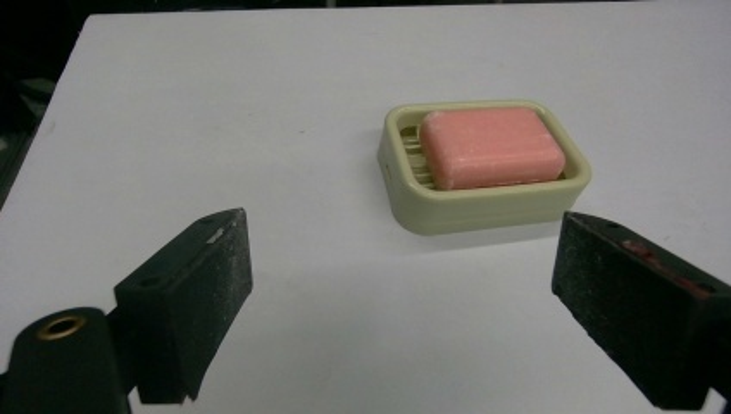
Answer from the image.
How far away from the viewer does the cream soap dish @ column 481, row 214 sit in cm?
22.3
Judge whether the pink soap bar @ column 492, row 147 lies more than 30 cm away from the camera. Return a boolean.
False
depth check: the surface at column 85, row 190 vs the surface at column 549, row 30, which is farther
surface at column 549, row 30
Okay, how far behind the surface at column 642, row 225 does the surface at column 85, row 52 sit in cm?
6.4
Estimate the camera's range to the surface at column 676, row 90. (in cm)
35.7
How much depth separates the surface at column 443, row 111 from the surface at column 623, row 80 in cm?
10.4
